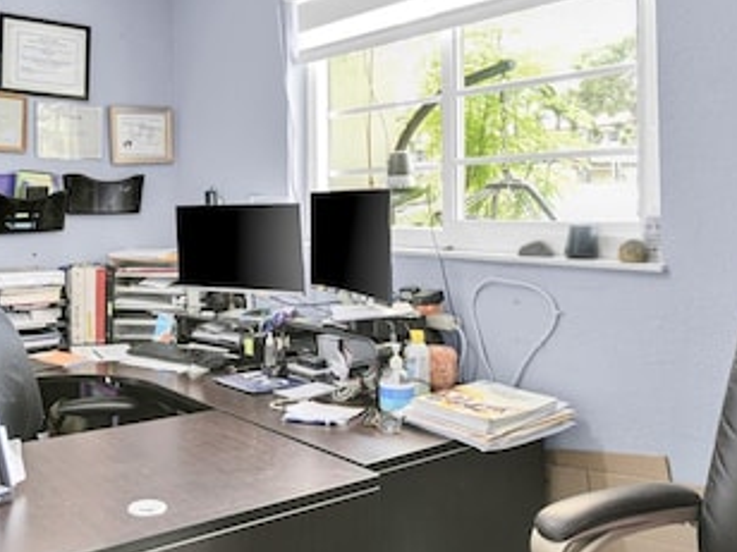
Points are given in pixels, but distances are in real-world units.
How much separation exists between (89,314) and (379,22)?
1.62 meters

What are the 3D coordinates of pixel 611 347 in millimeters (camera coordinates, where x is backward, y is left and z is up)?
(-2125, -595, -176)

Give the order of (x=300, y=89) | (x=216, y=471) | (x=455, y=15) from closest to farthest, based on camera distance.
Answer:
(x=216, y=471) < (x=455, y=15) < (x=300, y=89)

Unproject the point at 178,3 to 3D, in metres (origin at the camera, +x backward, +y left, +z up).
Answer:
(-3.56, 0.91, 1.30)

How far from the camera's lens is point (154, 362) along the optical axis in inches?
104

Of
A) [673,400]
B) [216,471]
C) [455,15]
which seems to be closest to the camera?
[216,471]

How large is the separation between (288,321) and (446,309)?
485mm

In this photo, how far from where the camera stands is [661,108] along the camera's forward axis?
2.01m

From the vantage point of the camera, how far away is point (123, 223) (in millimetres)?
3498

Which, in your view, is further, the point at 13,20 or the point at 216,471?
the point at 13,20

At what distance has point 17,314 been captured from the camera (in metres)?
2.97

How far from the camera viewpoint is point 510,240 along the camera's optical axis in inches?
94.6

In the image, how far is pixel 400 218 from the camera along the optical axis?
271cm

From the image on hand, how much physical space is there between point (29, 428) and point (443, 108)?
1629mm

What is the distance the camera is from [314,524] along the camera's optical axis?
1588mm

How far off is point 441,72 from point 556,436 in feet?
3.83

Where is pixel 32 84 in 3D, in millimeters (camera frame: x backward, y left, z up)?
(-3150, 1455, 829)

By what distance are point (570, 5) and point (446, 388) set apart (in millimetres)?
1124

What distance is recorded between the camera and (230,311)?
9.16 feet

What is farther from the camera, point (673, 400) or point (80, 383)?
point (80, 383)

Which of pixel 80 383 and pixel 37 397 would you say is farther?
pixel 80 383

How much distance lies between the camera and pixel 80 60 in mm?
3289

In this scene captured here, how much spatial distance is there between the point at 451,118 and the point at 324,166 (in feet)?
2.10
